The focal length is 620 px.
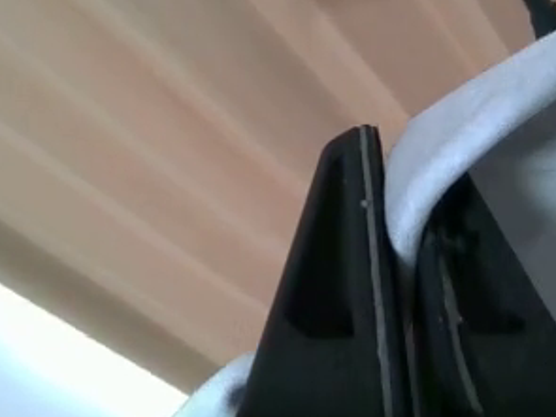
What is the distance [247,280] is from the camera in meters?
1.209

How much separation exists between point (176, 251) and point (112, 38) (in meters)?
0.447

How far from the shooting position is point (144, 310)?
4.382ft

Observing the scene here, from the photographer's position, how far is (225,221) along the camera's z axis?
108.8cm

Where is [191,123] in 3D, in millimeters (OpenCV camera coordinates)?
(-127, -129, 937)

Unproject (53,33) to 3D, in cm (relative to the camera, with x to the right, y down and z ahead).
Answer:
(-30.0, -23.8, 85.2)

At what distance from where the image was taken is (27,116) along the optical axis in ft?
3.179

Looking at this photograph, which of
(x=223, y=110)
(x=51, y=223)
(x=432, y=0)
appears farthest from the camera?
(x=51, y=223)

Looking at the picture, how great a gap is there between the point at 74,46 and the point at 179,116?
0.562 feet

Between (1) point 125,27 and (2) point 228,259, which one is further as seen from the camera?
(2) point 228,259

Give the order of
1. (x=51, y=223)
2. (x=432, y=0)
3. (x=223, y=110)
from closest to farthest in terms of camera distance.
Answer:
1. (x=432, y=0)
2. (x=223, y=110)
3. (x=51, y=223)

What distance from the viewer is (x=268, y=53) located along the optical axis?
0.843 meters

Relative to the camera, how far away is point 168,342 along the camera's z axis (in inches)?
56.09

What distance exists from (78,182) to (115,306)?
0.370 m

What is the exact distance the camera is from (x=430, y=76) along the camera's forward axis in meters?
0.820

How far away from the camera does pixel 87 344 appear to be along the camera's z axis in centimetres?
141.0

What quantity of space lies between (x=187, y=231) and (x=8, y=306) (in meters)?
0.463

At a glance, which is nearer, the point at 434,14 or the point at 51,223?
the point at 434,14

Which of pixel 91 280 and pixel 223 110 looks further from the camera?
pixel 91 280

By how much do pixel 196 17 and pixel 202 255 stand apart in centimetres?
49.2

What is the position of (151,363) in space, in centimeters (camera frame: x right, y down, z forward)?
(-28.6, 35.5, 147.9)

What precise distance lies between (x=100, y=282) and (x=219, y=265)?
26.2 centimetres

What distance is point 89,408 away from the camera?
4.593 ft
